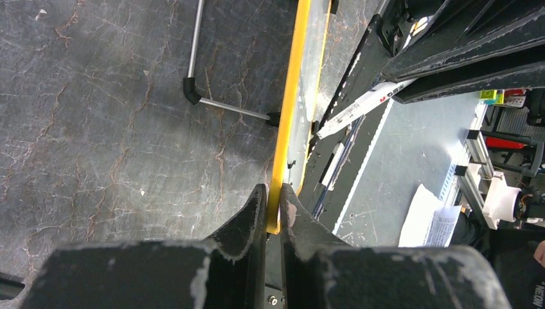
The TCP must translate sideways to align with the white marker seen at (385,90), by 6.2 centimeters to the right.
Seen from the camera, the white marker seen at (385,90) lies at a depth of 15.3 centimeters.
